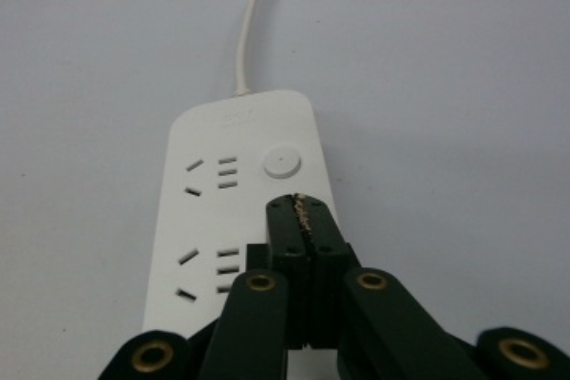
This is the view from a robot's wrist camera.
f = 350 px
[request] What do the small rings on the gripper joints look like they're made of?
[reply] They look like a brass-coloured metal.
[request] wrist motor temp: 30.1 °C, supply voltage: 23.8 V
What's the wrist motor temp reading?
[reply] The wrist motor temp is 30.1 °C.
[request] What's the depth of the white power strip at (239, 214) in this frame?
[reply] approximately 128 mm
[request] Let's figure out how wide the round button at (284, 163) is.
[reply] approximately 14 mm
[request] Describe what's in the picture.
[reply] A dark gripper with its jaws closed is over a white power strip with a round button, sockets and a white cable, on a plain pale surface.
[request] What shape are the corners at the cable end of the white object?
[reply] They are rounded.
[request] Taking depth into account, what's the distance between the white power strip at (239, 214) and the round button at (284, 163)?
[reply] approximately 26 mm
